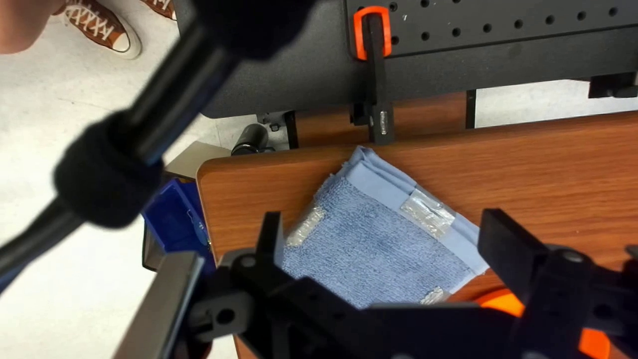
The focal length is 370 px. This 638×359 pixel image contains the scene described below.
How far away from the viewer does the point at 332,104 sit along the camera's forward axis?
1.063 feet

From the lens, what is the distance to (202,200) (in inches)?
13.30

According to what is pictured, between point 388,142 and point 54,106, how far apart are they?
108.2cm

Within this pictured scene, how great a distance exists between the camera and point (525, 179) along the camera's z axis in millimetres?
335

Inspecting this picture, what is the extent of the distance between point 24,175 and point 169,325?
129.4 cm

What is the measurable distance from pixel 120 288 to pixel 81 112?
576mm

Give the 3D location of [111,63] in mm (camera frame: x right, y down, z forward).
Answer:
(-552, -312, 976)

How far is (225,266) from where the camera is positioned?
0.398 feet

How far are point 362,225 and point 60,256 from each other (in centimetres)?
121.8

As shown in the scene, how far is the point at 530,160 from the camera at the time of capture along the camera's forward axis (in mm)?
329

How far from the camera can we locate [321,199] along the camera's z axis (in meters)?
0.312

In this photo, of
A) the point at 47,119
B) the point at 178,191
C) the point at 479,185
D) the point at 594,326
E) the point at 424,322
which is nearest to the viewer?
the point at 424,322

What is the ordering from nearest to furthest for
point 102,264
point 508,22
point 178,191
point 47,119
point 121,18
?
point 508,22
point 178,191
point 121,18
point 47,119
point 102,264

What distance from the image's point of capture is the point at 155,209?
82.8cm

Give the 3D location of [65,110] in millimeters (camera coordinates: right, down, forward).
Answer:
(-704, -196, 1019)

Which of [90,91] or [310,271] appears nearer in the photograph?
[310,271]

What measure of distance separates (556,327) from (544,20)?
0.302 m

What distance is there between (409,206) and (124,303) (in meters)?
1.232

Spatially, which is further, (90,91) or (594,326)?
(90,91)

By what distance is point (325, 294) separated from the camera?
93 millimetres

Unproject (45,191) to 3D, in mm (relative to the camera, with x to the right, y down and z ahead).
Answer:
(-817, 33, 1096)

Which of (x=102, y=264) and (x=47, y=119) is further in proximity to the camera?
(x=102, y=264)

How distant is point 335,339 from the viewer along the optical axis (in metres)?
0.078
